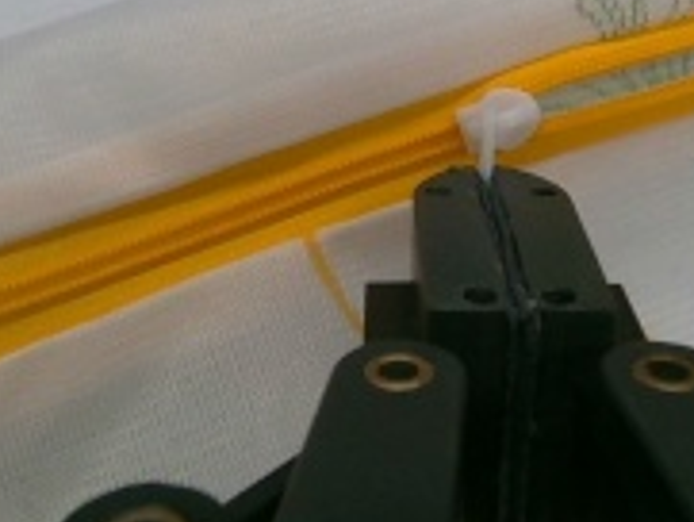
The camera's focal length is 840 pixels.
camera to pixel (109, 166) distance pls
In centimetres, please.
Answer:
10.1 centimetres
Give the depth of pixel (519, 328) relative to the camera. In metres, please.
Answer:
0.076 metres
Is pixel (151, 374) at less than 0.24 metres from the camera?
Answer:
yes
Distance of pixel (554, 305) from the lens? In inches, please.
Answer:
3.0 inches
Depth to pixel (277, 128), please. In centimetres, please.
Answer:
10.5 centimetres
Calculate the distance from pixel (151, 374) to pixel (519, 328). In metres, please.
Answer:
0.049 metres
